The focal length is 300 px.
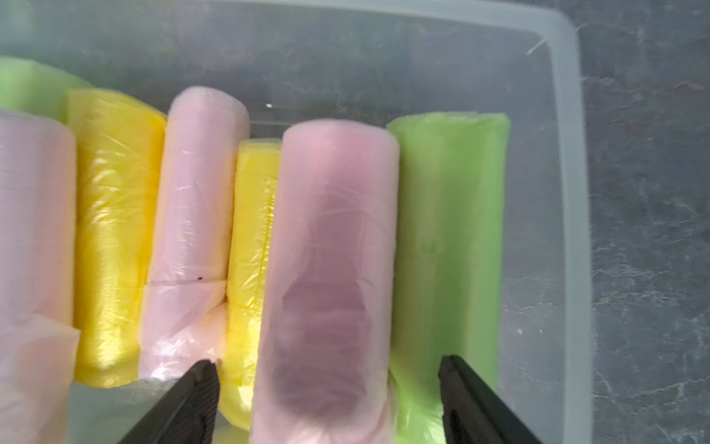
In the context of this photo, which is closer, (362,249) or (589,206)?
(362,249)

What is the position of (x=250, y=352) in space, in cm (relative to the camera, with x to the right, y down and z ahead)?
(-5.2, 5.9, 14.6)

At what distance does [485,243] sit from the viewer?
0.432 ft

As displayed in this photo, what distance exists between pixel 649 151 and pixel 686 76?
64 mm

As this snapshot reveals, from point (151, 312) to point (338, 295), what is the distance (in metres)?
0.095

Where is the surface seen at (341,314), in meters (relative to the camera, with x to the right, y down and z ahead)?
(-0.006, 0.032, 0.114)

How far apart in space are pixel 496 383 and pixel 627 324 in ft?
0.547

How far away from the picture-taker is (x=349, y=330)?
11.5 cm

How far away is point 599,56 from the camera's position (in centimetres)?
24.5

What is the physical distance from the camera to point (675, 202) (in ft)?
0.816

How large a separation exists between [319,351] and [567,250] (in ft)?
0.677

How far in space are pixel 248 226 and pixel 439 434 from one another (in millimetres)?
117

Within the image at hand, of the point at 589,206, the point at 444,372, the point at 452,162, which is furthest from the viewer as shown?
the point at 589,206

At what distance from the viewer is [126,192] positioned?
147 millimetres

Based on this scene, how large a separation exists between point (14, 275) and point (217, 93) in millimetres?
116

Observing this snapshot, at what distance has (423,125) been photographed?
12.7cm

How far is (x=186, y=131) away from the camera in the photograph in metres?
0.152

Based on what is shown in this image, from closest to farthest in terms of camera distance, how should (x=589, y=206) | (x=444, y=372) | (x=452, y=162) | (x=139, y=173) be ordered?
(x=444, y=372) → (x=452, y=162) → (x=139, y=173) → (x=589, y=206)

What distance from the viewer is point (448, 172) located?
0.127 m

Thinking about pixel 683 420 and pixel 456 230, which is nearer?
pixel 456 230

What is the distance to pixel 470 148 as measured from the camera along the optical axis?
0.128 m

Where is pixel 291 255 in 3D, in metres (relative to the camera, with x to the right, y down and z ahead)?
(-0.025, 0.012, 0.115)

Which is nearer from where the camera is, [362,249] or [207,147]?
[362,249]
